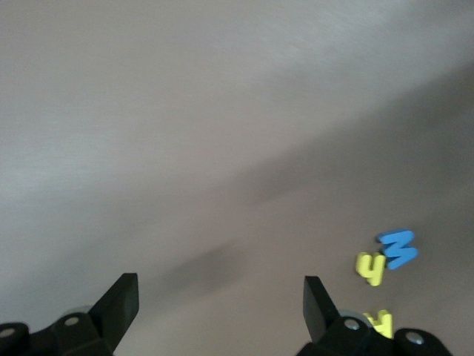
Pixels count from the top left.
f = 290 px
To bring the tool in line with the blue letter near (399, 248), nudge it right.
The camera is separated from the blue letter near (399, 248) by 11.0 inches.
